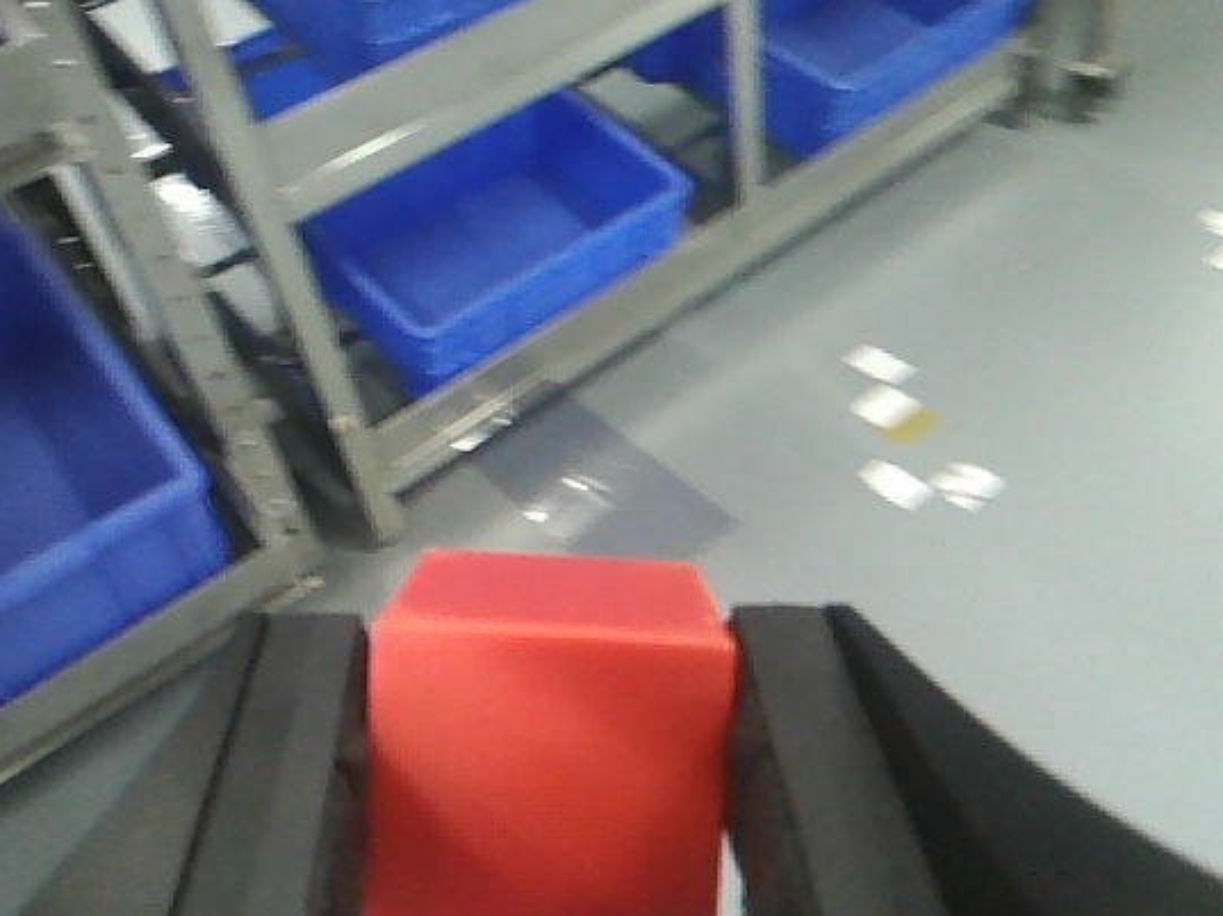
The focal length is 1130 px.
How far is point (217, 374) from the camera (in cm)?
118.6
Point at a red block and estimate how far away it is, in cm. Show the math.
Position in the image: (545, 748)
Endpoints: (369, 756), (726, 767)
Size in pixels = sqrt((726 - 369)^2 + (767 - 756)^2) = 357 px
True size: about 3.5 cm
Distance = focal length * true size / size in pixels = 1130 * 3.5 / 357 = 11.1 cm
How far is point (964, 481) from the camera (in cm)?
131.2
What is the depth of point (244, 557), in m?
1.265
